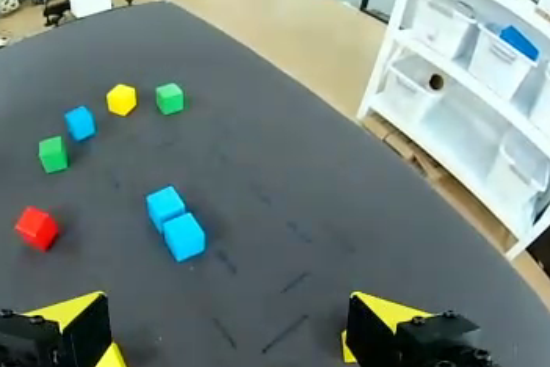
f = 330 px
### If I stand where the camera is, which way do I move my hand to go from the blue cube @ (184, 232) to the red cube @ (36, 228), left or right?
Left

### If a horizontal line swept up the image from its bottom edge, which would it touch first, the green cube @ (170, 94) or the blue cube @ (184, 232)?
The blue cube

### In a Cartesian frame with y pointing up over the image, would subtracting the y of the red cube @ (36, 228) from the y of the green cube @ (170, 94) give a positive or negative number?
Positive

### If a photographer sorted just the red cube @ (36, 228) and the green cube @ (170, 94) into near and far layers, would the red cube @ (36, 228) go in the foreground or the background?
The foreground

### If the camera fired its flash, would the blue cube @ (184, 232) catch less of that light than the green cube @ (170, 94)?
No

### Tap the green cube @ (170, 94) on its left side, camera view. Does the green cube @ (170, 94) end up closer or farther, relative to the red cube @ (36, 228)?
Farther

